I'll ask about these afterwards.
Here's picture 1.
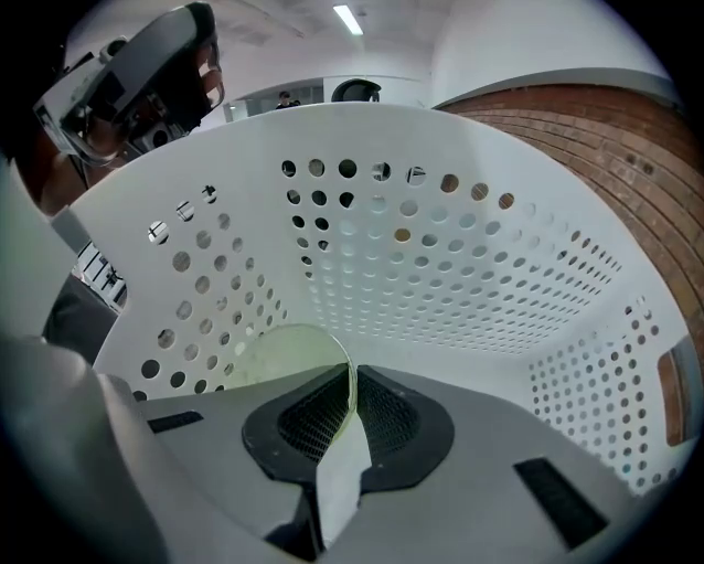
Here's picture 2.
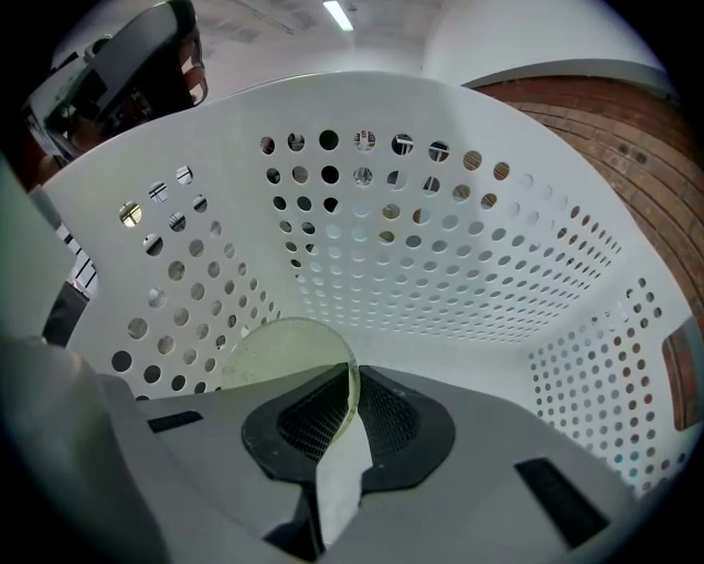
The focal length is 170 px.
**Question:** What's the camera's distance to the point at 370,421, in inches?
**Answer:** 3.5 inches

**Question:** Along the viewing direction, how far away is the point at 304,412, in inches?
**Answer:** 2.5 inches

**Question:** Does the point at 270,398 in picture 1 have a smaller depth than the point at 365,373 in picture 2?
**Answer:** Yes

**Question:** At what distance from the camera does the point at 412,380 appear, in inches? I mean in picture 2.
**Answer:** 3.2 inches

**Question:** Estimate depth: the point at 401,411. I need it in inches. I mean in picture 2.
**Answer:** 2.6 inches

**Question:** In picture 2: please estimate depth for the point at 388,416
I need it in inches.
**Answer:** 2.9 inches

